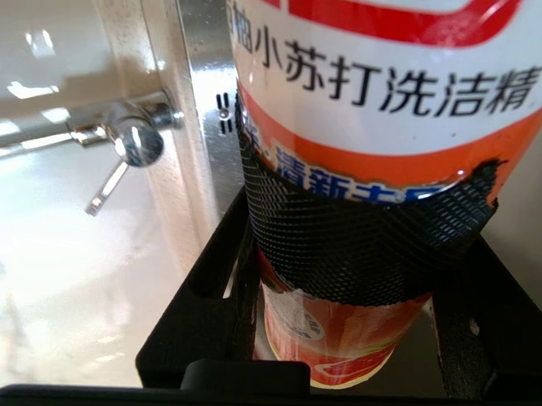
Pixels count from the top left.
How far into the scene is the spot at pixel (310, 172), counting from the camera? 2.6 in
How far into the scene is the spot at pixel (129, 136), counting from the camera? 15.1 in
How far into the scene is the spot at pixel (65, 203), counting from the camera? 20.3 in
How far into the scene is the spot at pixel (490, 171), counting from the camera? 2.4 in
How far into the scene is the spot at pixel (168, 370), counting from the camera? 2.9 in
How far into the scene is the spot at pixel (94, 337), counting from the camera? 26.0 in
